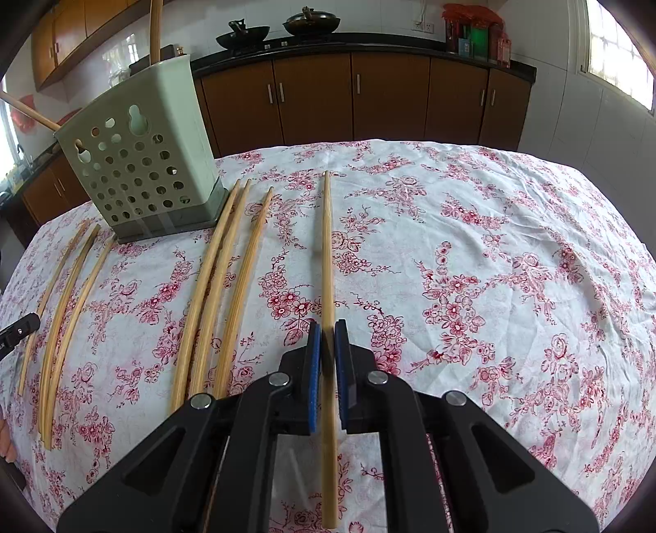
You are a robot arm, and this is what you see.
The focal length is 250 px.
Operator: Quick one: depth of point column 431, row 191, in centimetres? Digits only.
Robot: 20.6
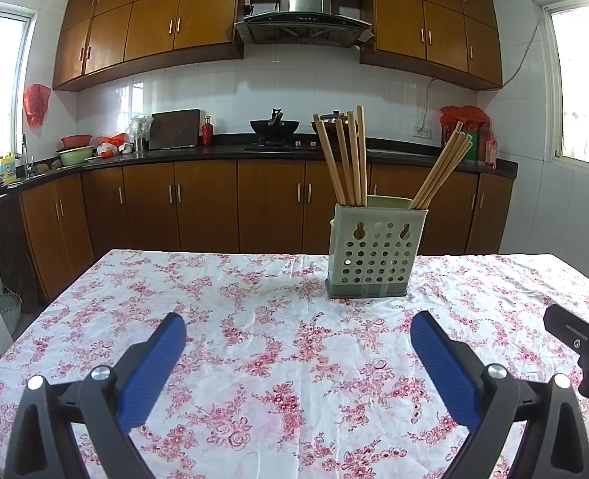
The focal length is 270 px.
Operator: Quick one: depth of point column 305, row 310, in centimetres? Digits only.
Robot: 35.3
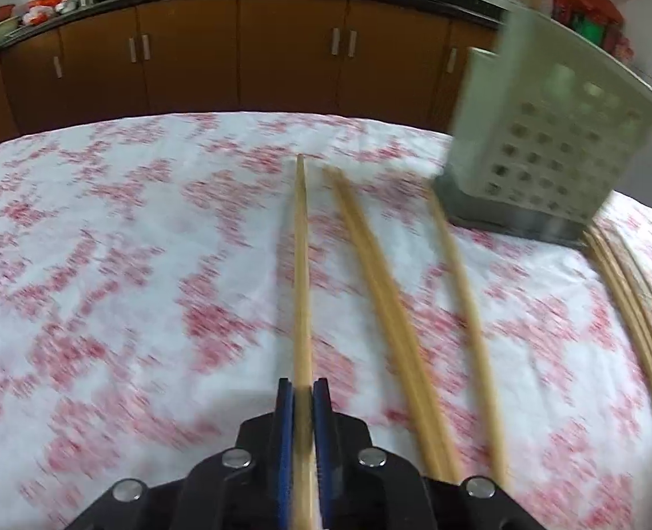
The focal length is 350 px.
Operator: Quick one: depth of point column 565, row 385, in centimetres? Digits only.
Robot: 13.4
